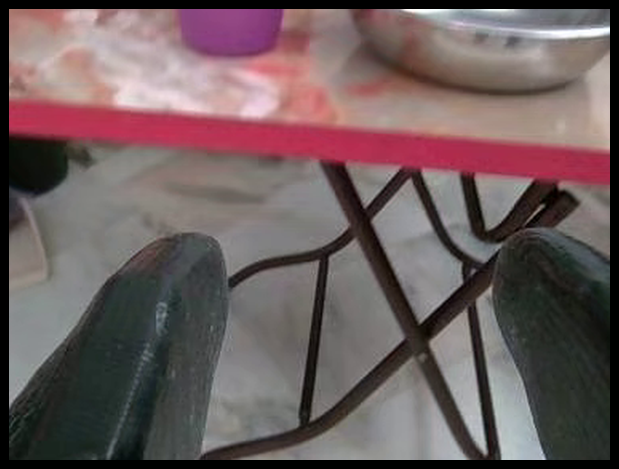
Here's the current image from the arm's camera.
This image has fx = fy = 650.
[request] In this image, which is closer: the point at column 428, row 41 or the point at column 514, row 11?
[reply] point at column 428, row 41
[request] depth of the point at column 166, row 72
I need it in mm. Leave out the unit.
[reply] 319
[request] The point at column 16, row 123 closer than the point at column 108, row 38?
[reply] yes
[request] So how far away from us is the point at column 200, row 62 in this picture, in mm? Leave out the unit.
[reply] 331
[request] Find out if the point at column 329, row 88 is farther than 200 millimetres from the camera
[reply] yes
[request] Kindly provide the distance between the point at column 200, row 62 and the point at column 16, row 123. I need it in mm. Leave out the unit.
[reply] 93
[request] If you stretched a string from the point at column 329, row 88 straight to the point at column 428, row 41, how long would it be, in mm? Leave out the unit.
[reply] 51
